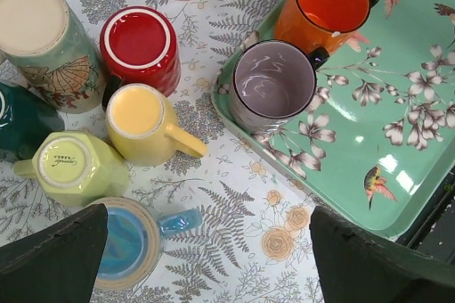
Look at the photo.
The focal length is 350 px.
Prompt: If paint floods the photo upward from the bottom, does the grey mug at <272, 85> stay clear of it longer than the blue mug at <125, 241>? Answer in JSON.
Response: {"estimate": "yes"}

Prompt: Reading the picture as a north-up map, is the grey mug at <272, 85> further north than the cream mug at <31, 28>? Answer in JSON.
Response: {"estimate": "no"}

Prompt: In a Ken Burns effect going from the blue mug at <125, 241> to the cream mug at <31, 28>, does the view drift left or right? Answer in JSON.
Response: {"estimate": "left"}

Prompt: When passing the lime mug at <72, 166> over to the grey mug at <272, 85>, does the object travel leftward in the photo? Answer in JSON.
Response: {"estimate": "no"}

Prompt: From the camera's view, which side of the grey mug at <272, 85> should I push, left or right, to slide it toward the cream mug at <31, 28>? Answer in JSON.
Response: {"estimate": "right"}

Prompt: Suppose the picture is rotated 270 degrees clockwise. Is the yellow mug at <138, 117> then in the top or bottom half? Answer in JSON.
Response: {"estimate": "bottom"}

